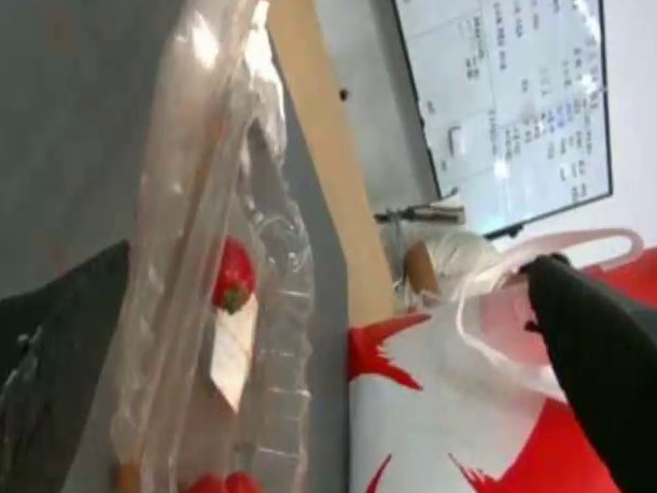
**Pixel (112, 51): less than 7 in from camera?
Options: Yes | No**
No

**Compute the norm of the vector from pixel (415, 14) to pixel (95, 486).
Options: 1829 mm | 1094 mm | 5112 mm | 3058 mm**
3058 mm

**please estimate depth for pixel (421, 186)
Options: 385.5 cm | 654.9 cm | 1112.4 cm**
385.5 cm

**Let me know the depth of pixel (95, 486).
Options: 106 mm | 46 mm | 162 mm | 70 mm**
162 mm

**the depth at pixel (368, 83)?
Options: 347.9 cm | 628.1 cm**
347.9 cm

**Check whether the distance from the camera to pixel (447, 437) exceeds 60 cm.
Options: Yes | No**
No

